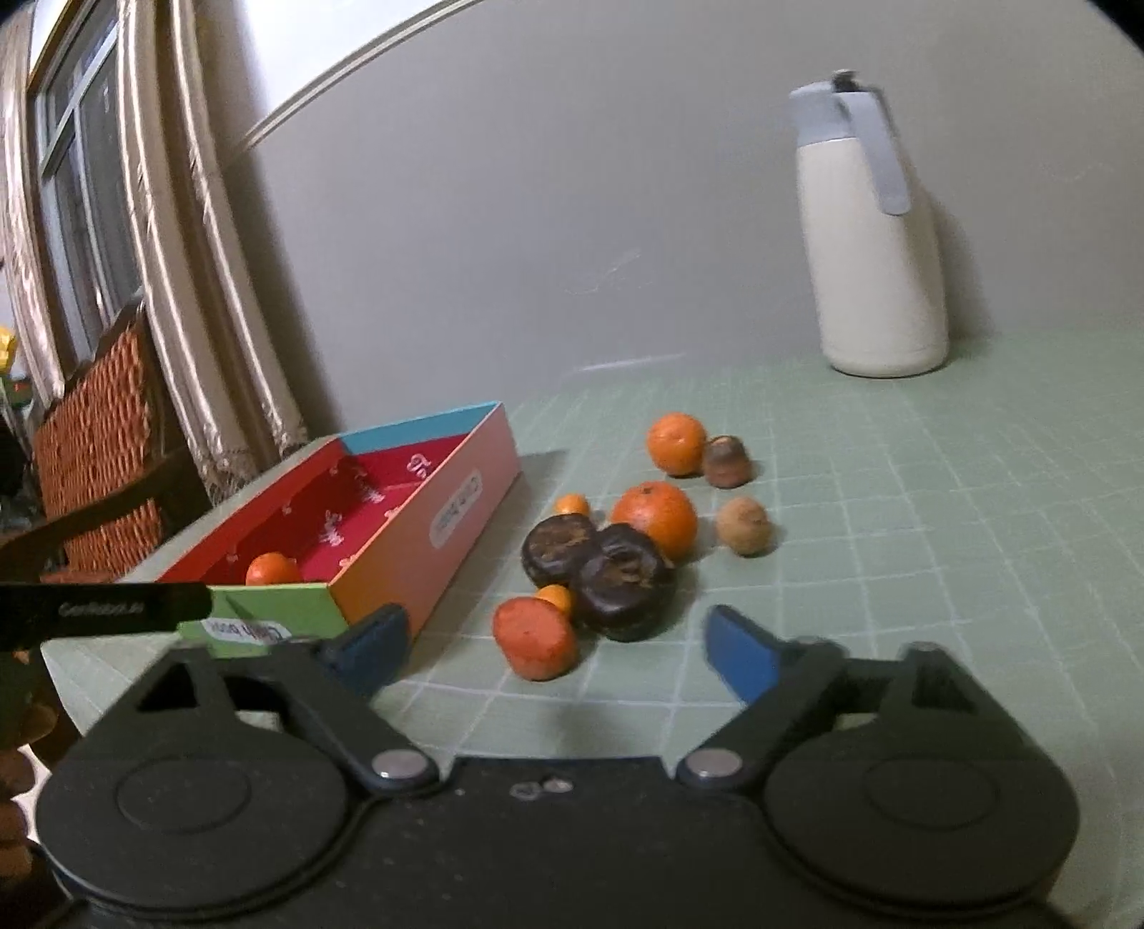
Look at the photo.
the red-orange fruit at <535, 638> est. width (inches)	1.2
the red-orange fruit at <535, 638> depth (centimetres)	20.8
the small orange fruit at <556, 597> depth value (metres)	0.233
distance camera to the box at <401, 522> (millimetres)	258
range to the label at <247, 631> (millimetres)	236
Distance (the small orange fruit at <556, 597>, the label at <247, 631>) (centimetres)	16.3
